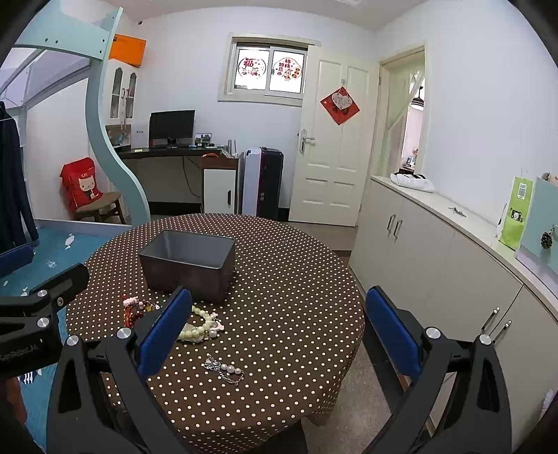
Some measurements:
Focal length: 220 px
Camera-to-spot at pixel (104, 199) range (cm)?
about 140.5 centimeters
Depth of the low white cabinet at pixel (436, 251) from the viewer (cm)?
about 72.2 centimeters
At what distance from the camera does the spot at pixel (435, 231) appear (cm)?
about 73.2 centimeters
